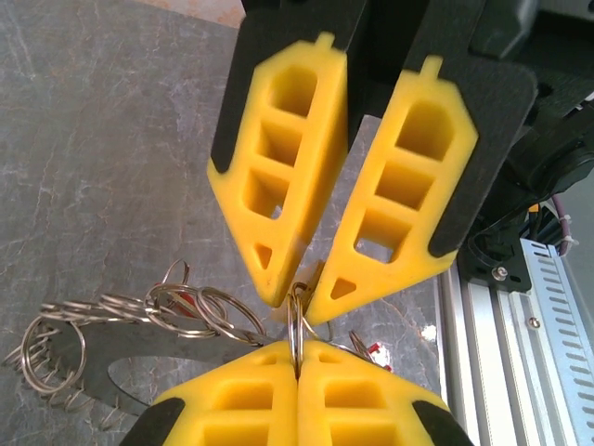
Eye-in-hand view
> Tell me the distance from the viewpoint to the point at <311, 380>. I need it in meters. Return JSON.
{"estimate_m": 0.070}
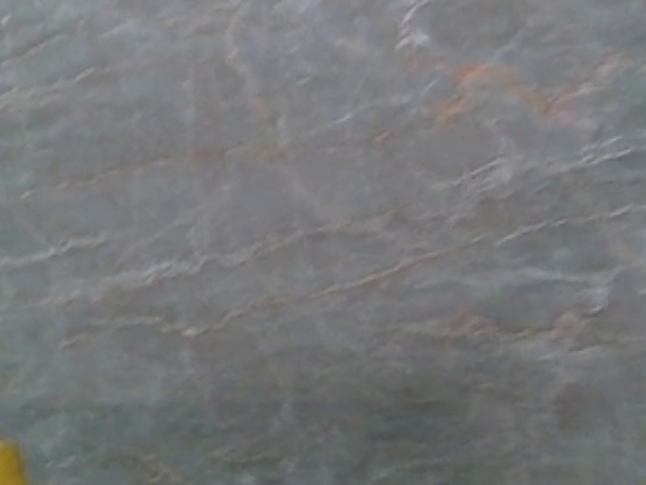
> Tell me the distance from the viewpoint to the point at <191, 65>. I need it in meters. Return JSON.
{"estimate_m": 0.245}
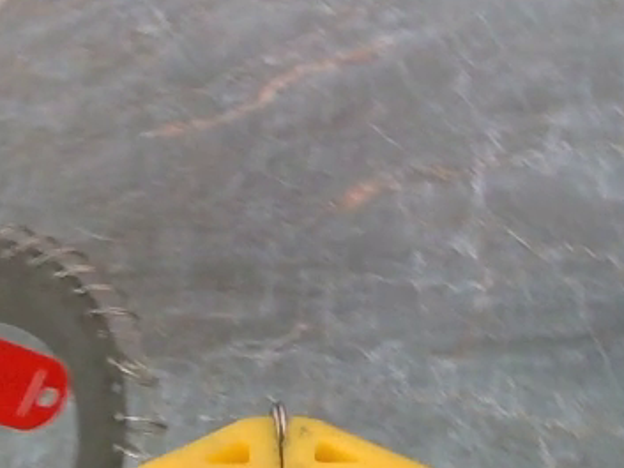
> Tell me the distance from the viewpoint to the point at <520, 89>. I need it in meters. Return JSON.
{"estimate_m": 0.331}
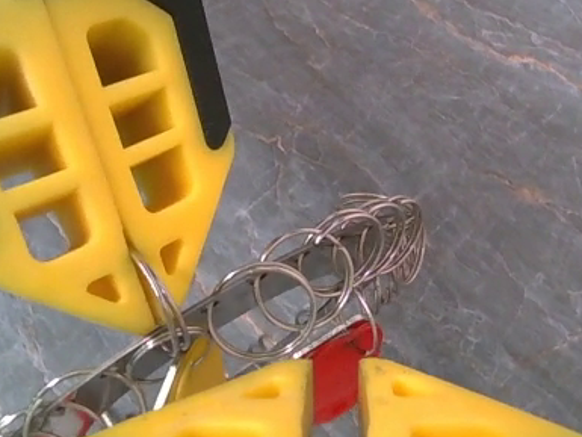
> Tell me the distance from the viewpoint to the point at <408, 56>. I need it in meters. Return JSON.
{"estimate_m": 0.390}
